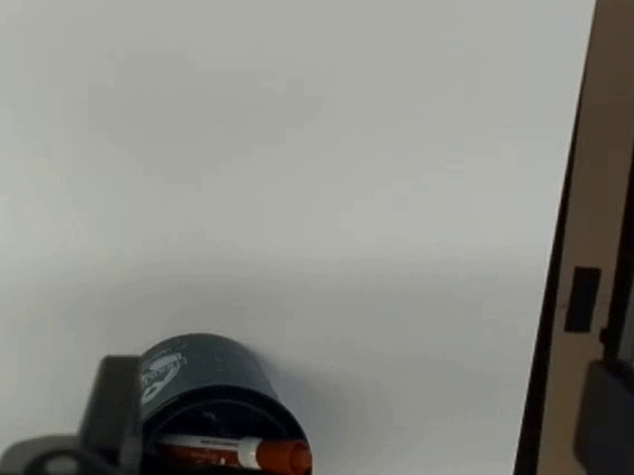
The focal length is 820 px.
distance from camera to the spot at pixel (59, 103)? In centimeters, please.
43.9
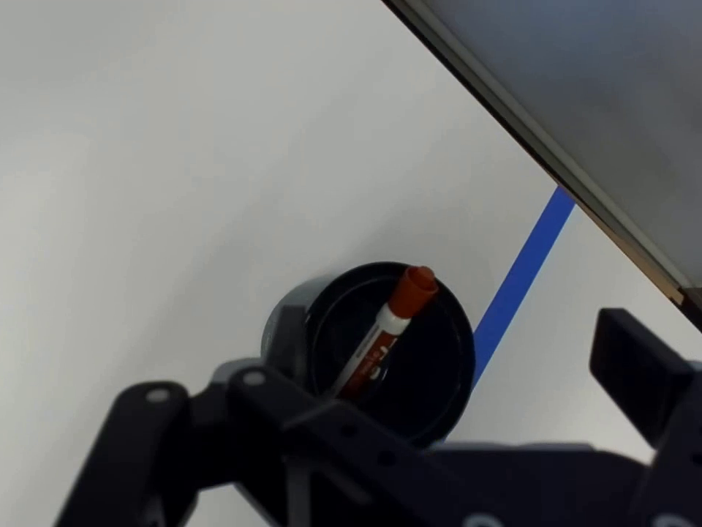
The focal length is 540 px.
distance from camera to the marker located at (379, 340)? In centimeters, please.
28.8
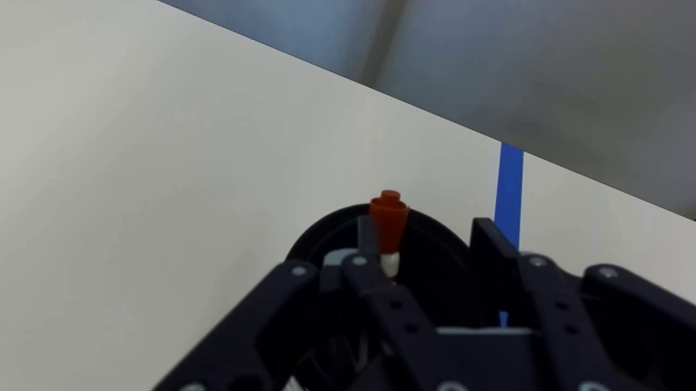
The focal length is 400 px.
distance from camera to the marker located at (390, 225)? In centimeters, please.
18.0
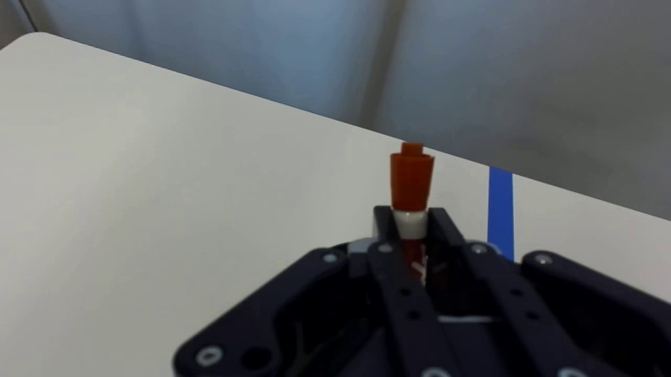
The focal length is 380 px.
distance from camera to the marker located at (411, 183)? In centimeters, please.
16.5
